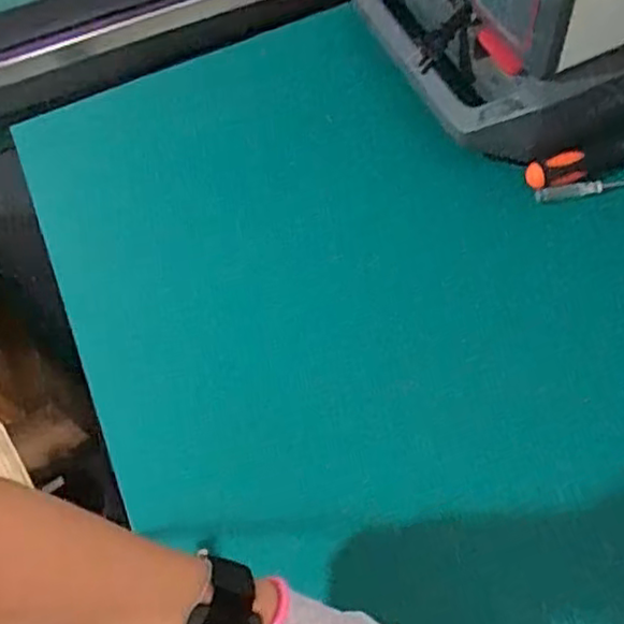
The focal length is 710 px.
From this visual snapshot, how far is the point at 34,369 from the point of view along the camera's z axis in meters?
1.108

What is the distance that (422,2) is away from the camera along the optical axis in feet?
2.137

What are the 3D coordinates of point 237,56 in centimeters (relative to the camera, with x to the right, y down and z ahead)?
(-7.1, -24.6, 68.5)

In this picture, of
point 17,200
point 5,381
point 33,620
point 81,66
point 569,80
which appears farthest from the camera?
point 5,381

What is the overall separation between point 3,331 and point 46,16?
51.4cm

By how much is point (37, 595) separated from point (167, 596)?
5.7 centimetres

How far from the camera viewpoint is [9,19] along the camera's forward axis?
2.274 ft

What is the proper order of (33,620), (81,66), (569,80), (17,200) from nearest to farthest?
(33,620) → (569,80) → (81,66) → (17,200)

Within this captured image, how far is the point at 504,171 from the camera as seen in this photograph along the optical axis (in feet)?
1.963

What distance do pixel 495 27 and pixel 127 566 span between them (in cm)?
49.8

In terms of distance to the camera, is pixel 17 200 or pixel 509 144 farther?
pixel 17 200

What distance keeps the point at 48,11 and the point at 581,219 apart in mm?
551

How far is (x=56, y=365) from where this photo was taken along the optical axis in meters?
1.115

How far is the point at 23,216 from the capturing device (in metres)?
0.917

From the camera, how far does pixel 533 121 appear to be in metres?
0.567

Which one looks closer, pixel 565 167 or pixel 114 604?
pixel 114 604

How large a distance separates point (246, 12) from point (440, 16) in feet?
0.875

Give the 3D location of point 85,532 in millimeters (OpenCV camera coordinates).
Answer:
(-99, 96, 311)

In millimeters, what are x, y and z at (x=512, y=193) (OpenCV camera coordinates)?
(171, -100, 602)

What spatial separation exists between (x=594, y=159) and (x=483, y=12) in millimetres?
153

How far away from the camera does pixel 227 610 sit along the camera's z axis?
330 mm

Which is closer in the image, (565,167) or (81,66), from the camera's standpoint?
(565,167)

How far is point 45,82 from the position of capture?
779 mm
